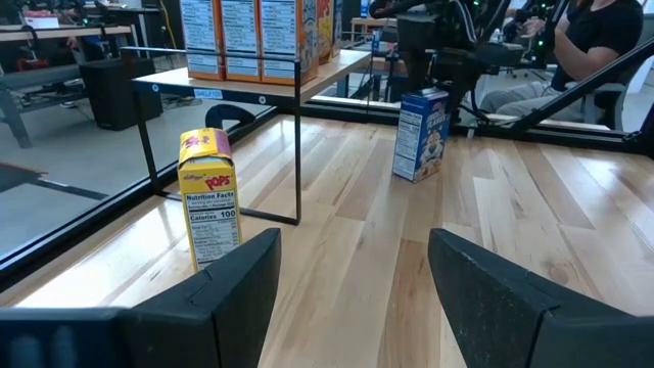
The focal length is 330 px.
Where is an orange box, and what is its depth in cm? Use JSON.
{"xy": [289, 15], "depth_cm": 31.9}
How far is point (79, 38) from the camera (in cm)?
318.7
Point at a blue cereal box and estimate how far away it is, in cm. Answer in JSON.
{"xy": [423, 126], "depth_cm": 44.5}
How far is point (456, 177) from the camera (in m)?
0.507
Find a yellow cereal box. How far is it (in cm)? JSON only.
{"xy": [205, 172], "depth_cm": 23.9}
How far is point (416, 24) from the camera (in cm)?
38.4
